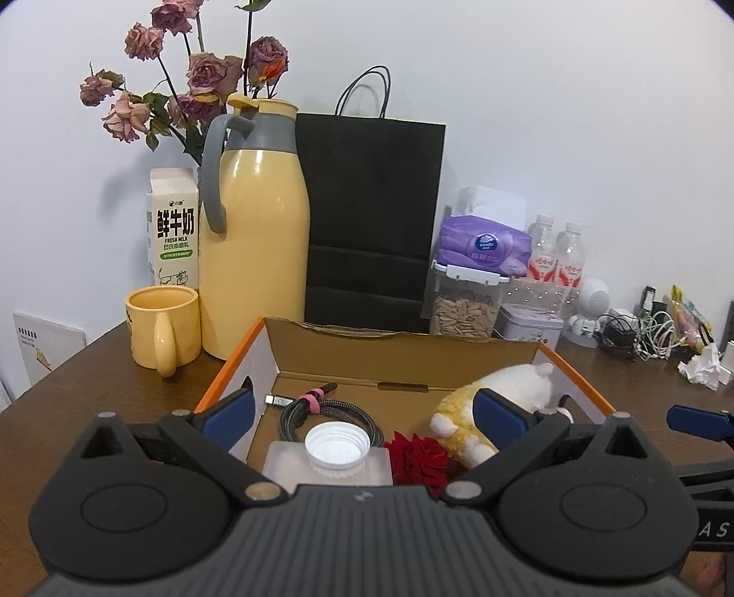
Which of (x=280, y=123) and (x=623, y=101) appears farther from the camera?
(x=623, y=101)

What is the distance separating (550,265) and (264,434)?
539mm

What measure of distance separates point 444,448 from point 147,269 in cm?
68.0

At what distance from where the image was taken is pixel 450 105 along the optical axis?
0.515 metres

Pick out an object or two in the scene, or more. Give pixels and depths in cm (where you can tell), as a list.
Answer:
- coiled grey cable [330,413]
- yellow mug [163,326]: 31.2 cm
- seed jar [464,312]: 49.5 cm
- black paper bag [371,220]: 48.3 cm
- open cardboard box [413,353]: 37.2 cm
- yellow thermos [255,229]: 34.8 cm

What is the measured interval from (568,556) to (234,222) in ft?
1.215

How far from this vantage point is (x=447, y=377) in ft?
1.257

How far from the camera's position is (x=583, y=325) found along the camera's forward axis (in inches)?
23.12

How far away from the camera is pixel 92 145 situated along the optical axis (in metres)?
0.541

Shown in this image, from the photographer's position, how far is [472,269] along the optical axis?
0.464 m

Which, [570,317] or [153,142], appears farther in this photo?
[570,317]

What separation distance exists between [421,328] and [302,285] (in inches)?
8.37

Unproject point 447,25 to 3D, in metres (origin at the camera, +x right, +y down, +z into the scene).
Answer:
(0.153, -0.517, 0.459)

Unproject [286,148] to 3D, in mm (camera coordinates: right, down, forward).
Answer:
(-90, -183, 359)

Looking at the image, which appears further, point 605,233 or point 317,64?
point 605,233

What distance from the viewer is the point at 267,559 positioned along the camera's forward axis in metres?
0.040

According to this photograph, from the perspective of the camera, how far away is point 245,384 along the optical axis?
0.276 meters

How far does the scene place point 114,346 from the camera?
0.374m
